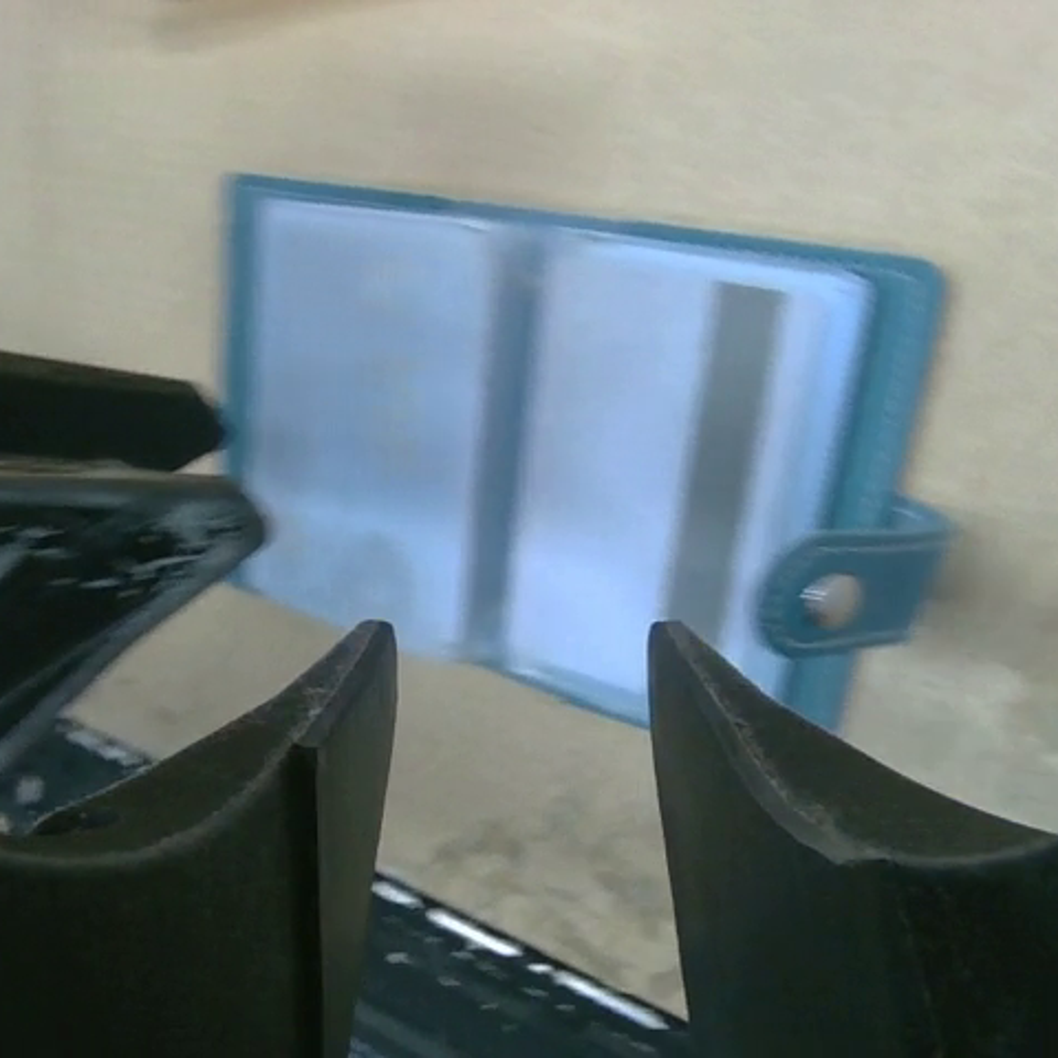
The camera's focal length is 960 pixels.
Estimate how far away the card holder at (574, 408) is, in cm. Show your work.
Physical span ≈ 10.1 cm
Edge pixels: (548, 688), (606, 222)
Span in pixels = √((606 - 548)² + (688 - 222)²) = 470 px
Distance from the camera = focal length · physical span / span in pixels = 960 · 10.1 / 470 = 20.6 cm
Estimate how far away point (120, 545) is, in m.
0.14
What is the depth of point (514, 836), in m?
0.24
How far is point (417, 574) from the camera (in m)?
0.23
